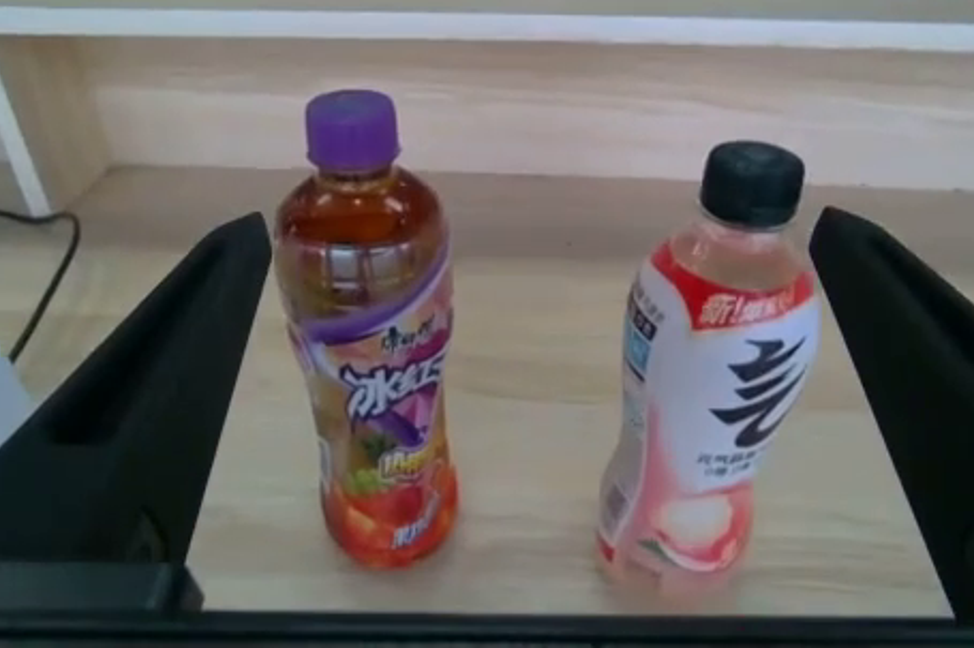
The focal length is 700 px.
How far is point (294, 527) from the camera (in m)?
0.351
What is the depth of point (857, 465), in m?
0.404
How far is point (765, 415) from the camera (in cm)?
23.8
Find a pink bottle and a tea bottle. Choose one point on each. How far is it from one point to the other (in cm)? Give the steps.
Pink bottle: pixel (711, 368), depth ≈ 23.3 cm
Tea bottle: pixel (373, 328), depth ≈ 23.3 cm
Gap in the image plane ≈ 11.3 cm
Depth gap = 23.3 - 23.3 = 0.0 cm
Total distance = √(gap in the image plane² + depth gap²) = √(11.3² + 0.0²) = 11.3 cm
